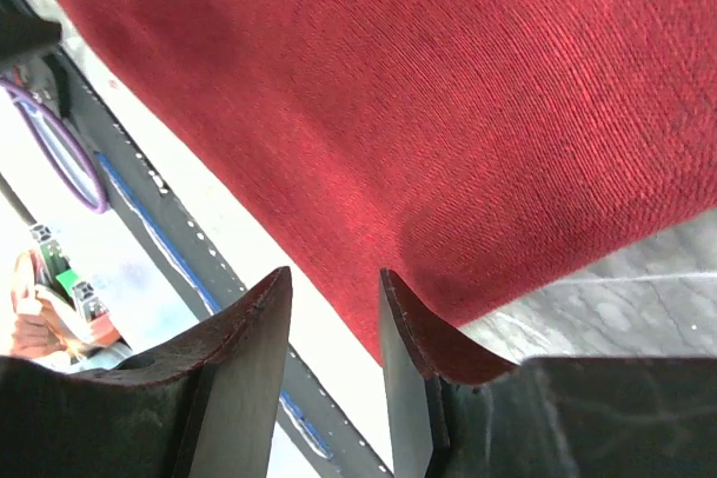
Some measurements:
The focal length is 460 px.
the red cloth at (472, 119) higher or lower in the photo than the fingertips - higher
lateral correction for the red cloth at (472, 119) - right
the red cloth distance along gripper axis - 2.1 cm
